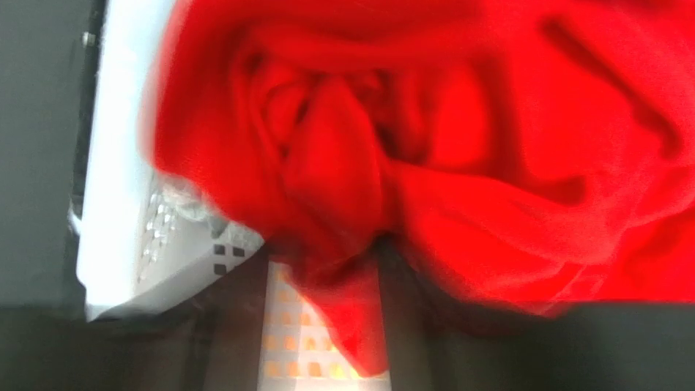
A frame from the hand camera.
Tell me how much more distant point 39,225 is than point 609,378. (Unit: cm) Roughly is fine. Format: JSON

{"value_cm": 19}

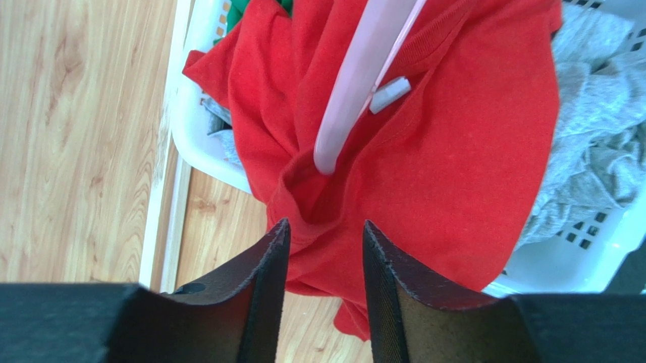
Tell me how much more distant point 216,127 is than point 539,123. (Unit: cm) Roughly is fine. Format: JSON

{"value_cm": 11}

